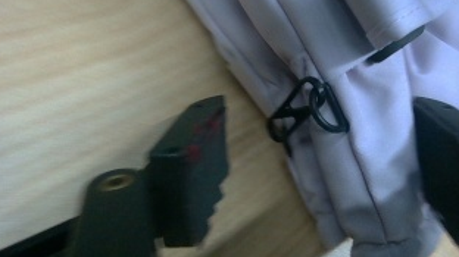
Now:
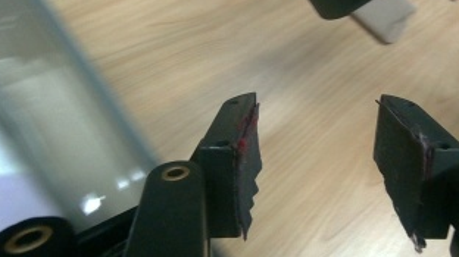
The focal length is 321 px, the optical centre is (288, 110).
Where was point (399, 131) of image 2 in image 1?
on the gripper
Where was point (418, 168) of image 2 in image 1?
on the gripper
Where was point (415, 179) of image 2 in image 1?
on the gripper
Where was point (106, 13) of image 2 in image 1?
out of view
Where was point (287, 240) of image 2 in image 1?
out of view
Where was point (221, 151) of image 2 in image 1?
on the gripper
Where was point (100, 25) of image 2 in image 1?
out of view
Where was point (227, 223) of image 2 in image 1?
on the gripper
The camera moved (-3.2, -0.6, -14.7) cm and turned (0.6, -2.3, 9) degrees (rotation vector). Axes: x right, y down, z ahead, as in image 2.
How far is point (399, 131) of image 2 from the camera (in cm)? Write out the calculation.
Match in image 1: it moves with the camera, so can't triangulate
Depth by eye ≈ 8.8 cm
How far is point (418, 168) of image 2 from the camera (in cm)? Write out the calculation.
Match in image 1: it moves with the camera, so can't triangulate
Depth by eye ≈ 7.8 cm
